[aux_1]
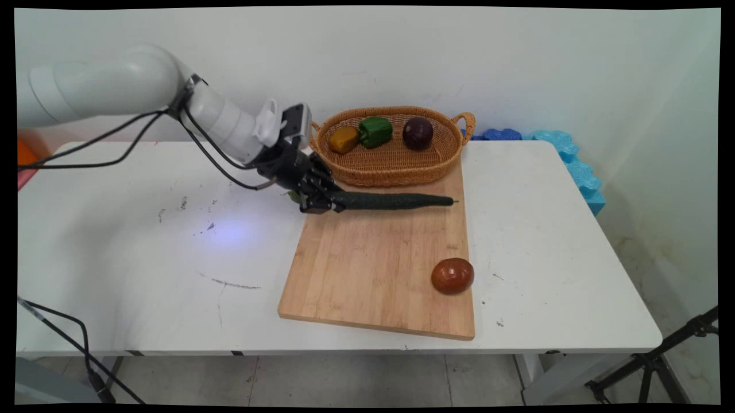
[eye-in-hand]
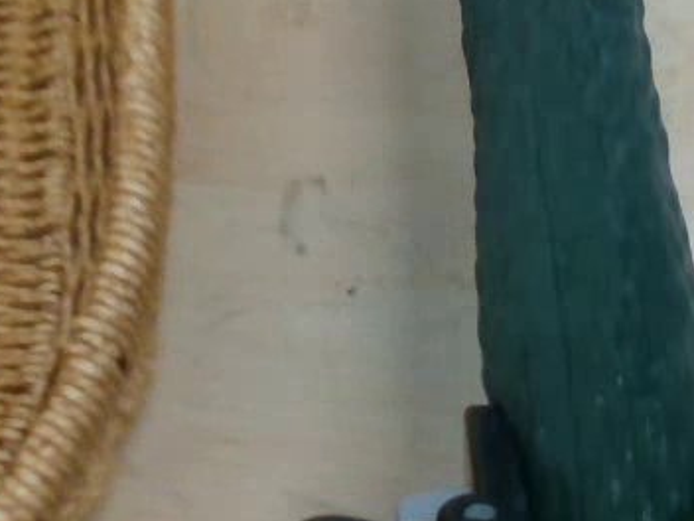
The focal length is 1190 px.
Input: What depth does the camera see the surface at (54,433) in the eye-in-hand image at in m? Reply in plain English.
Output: 0.273 m or so.
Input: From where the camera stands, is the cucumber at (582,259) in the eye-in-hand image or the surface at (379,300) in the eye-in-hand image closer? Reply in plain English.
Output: That's the cucumber at (582,259) in the eye-in-hand image.
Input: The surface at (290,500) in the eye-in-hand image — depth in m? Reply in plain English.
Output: Roughly 0.269 m from the viewpoint.
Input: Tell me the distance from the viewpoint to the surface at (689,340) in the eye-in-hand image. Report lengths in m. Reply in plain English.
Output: About 0.175 m from the camera.
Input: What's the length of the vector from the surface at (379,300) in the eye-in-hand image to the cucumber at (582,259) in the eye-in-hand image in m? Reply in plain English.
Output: approx 0.109 m
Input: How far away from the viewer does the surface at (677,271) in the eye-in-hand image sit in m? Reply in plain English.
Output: I'd estimate 0.180 m.
